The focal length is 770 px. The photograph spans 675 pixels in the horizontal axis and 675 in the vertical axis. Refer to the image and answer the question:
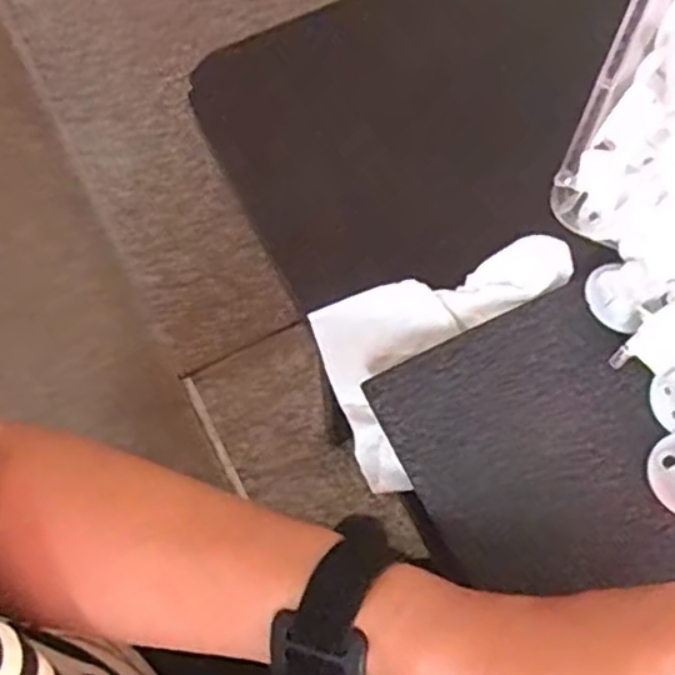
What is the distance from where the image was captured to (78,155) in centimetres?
131.5

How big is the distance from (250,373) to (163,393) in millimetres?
130

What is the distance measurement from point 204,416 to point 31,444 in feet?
2.613

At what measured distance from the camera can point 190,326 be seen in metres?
1.155

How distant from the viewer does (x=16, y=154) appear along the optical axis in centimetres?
132.0

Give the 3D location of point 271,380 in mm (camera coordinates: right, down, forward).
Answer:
(-96, 63, 1120)

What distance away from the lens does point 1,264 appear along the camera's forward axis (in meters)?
1.173

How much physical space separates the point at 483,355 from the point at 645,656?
0.128 m

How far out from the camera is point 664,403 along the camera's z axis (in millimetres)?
312

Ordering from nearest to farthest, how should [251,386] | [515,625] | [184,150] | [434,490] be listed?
[515,625] → [434,490] → [251,386] → [184,150]

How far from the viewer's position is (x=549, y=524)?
0.989 feet

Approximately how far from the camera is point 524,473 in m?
0.305

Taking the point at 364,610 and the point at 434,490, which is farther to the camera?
the point at 434,490

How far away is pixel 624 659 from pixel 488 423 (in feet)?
0.343

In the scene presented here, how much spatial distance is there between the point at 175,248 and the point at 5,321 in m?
0.287

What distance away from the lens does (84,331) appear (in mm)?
1165

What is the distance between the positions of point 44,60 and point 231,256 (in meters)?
0.546

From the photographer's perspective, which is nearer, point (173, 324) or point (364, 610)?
point (364, 610)

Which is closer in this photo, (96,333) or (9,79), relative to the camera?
(96,333)

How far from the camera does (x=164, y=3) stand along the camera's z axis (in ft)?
4.647

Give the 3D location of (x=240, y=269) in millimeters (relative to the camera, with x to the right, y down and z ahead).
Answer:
(-150, -105, 1188)

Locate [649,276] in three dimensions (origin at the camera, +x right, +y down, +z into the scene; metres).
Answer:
(0.129, -0.025, 0.321)

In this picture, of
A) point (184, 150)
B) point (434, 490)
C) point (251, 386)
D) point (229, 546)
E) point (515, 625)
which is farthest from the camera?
point (184, 150)
